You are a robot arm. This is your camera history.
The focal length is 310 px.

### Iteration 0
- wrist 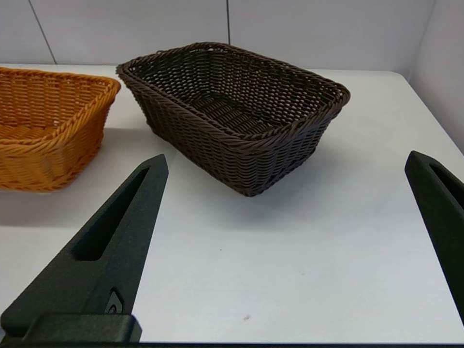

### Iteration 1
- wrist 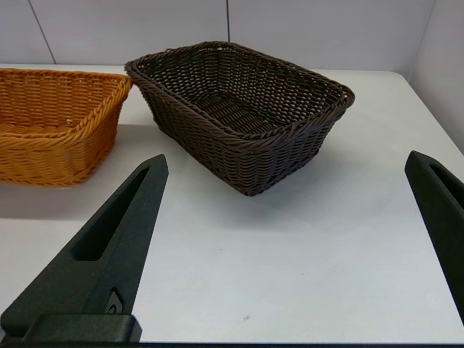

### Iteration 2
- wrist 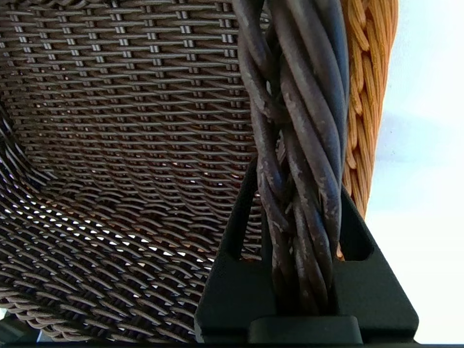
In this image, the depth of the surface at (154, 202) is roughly 0.281 metres.
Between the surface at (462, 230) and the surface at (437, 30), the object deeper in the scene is the surface at (462, 230).
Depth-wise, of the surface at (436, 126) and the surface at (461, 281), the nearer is the surface at (436, 126).
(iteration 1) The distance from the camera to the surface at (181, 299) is 0.267 metres.
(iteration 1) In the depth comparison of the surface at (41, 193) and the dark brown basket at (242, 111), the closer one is the surface at (41, 193).
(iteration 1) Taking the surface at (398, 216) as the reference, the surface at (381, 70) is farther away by 0.351 metres.
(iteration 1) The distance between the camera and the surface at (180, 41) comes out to 0.691 metres.
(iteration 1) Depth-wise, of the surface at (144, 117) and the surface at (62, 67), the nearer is the surface at (144, 117).
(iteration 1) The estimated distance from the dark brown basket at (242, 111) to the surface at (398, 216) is 0.297 metres.
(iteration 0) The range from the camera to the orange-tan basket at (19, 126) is 0.520 metres.
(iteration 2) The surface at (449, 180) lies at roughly 0.229 metres from the camera.
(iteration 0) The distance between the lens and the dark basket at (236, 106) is 0.534 metres.
